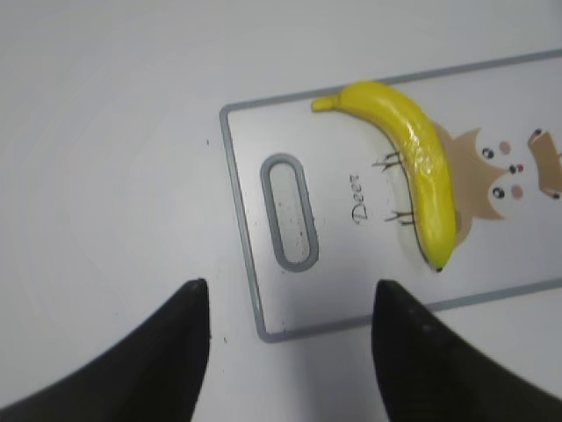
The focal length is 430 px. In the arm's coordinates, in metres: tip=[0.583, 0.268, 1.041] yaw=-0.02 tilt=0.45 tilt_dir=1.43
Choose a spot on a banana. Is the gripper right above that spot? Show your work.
Banana: pixel (373, 101)
Going straight down, the gripper lands at: (269, 259)
Offset right in the picture ≈ 0.088 m
Offset up in the picture ≈ 0.139 m
Picture right, in the arm's axes = (cos(yaw), sin(yaw)) = (cos(-0.02), sin(-0.02)) = (1.000, -0.020)
Picture up, in the arm's axes = (-sin(yaw), cos(yaw)) = (0.020, 1.000)
Move = offset right · picture right + offset up · picture up = 0.088 · (1.000, -0.020) + 0.139 · (0.020, 1.000) = (0.091, 0.137) m
Target = tip + move = (0.583, 0.268) + (0.091, 0.137) = (0.674, 0.405) m
Distance to move = √(0.091² + 0.137²) = 0.164 m
Lined up (within 0.02 m)? 0.164 ≥ 0.02, so no
